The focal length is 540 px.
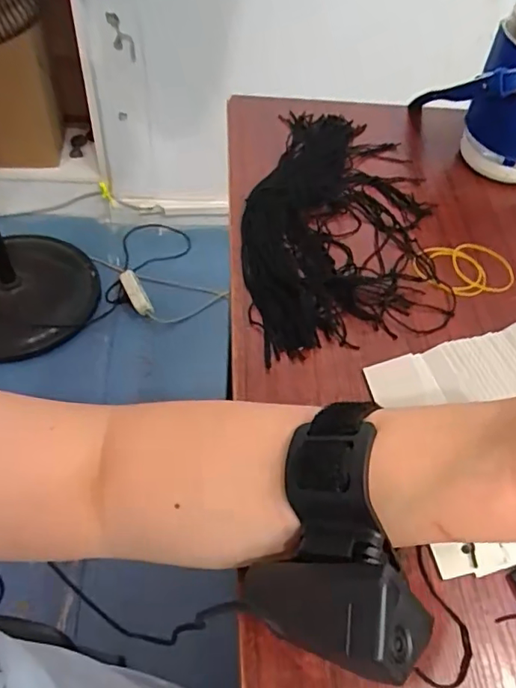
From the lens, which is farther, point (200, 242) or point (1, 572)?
point (200, 242)

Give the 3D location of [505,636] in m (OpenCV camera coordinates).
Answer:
(0.116, 0.137, 0.251)

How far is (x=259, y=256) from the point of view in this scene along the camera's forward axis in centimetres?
38.4

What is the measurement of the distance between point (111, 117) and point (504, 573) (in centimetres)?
123.1

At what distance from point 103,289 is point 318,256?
105.0 centimetres

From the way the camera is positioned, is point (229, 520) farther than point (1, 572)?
No

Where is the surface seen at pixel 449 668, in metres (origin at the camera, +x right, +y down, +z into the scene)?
(0.086, 0.146, 0.241)

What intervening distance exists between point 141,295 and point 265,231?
897 millimetres

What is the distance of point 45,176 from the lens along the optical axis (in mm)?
1414

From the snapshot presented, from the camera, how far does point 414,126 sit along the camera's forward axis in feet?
1.827

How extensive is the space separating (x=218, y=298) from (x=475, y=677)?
1.120 meters

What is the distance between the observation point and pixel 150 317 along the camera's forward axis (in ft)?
4.122

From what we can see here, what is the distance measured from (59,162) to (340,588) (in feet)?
4.633

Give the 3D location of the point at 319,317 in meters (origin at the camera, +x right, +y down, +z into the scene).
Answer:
(0.041, -0.018, 0.358)

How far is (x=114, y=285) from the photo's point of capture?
4.337 ft

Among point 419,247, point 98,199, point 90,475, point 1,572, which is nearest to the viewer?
point 90,475

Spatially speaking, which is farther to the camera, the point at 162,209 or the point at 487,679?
the point at 162,209

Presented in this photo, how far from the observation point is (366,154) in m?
0.474

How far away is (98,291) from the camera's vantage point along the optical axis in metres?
1.299

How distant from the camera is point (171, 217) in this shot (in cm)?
145.3

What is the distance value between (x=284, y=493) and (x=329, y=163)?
0.328m

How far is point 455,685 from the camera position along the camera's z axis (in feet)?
0.778

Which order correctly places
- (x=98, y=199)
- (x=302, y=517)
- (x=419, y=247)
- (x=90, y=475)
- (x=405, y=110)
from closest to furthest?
(x=302, y=517) < (x=90, y=475) < (x=419, y=247) < (x=405, y=110) < (x=98, y=199)
